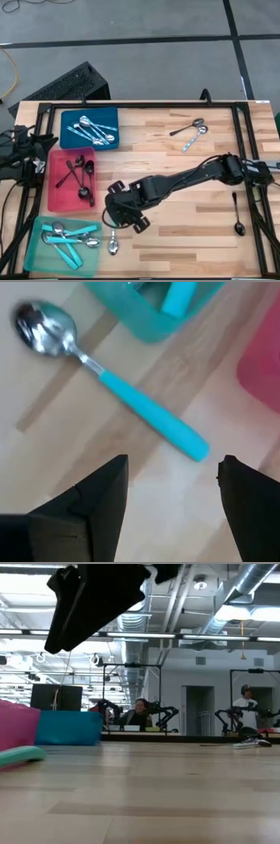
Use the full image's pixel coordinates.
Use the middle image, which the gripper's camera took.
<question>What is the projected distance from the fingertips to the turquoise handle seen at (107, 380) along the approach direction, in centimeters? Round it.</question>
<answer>That'd be 10 centimeters.</answer>
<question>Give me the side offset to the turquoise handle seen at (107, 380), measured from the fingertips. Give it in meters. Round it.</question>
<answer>0.04 meters to the left, roughly.</answer>
